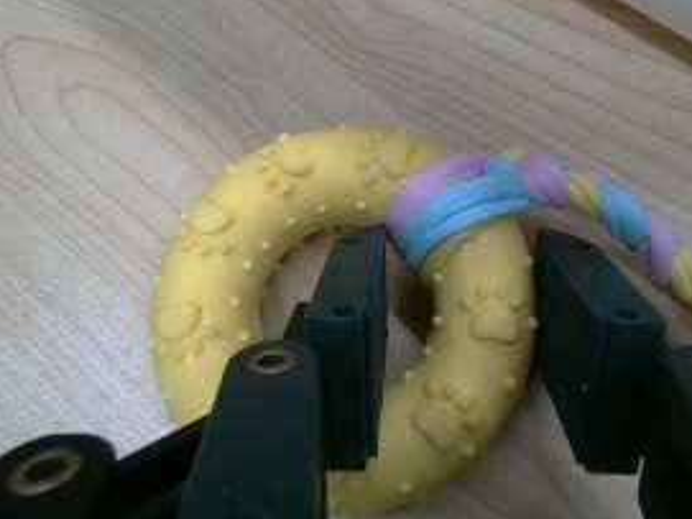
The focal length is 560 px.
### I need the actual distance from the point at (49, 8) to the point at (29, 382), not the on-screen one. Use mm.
Roughly 91 mm

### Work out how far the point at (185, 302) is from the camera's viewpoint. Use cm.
Roughly 9.0 cm

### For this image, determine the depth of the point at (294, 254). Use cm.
Roughly 10.7 cm

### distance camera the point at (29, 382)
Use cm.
Roughly 11.9 cm

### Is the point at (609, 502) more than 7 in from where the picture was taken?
No

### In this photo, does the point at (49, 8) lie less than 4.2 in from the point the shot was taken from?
No

